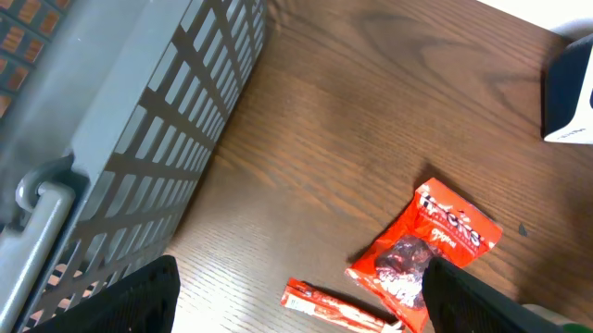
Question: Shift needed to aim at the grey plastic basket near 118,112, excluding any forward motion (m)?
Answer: left: 0.071 m, up: 0.039 m

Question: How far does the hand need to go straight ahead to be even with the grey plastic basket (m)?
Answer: 0.045 m

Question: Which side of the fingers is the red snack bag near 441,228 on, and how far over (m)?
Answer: right: 0.165 m

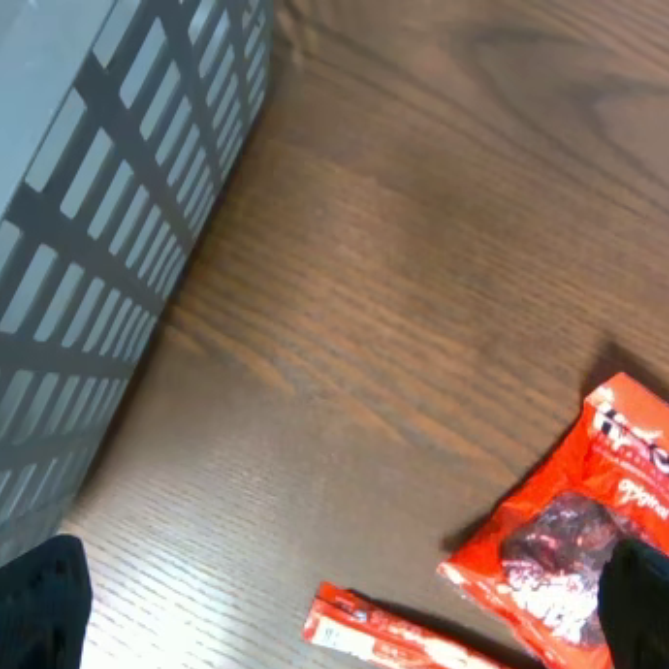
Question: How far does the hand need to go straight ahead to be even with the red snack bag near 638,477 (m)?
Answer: 0.210 m

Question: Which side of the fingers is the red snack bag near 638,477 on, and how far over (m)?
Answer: right: 0.165 m

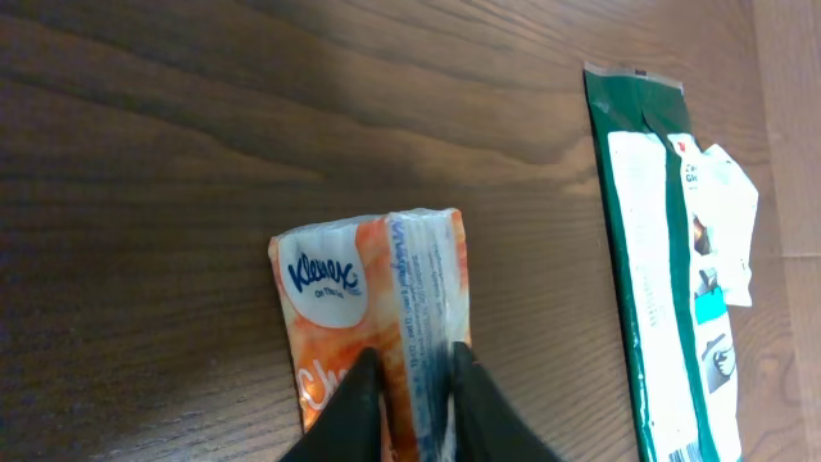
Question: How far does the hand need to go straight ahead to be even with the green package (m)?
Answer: 0.187 m

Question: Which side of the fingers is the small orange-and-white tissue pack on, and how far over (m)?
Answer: left: 0.008 m

